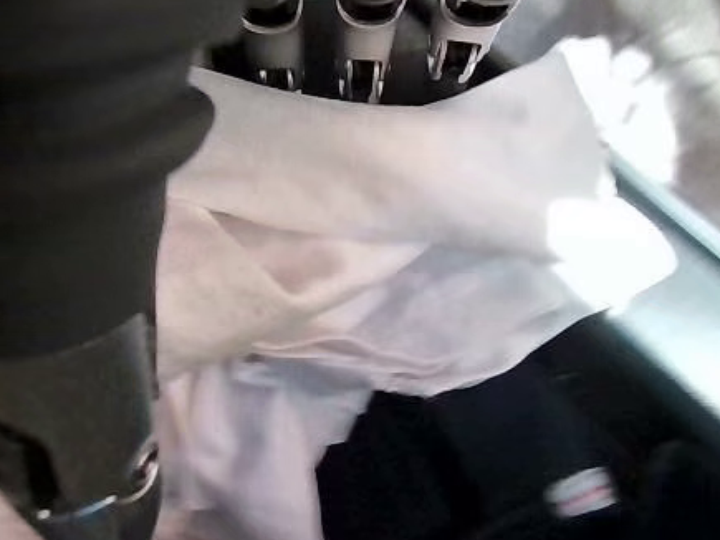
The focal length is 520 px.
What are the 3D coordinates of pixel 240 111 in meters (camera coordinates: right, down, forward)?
(-0.027, -0.036, 0.116)

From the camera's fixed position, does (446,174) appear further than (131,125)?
Yes

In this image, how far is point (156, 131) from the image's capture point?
5.7 cm

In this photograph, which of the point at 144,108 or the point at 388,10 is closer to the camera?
the point at 144,108

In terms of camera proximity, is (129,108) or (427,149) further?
(427,149)

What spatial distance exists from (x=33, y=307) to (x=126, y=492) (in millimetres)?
40

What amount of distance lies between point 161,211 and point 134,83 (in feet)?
0.059

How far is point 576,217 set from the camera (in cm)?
14.7

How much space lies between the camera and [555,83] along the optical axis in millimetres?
139

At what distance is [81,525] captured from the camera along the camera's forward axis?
0.267ft

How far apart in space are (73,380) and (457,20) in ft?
0.347

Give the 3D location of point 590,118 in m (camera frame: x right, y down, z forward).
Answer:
(0.059, -0.039, 0.145)

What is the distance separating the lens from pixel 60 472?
7.4cm

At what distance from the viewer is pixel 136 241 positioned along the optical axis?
0.063m

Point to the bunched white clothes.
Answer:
(401, 249)

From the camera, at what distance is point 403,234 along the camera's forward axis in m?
0.132

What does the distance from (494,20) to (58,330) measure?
108mm

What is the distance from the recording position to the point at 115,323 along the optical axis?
2.60 inches
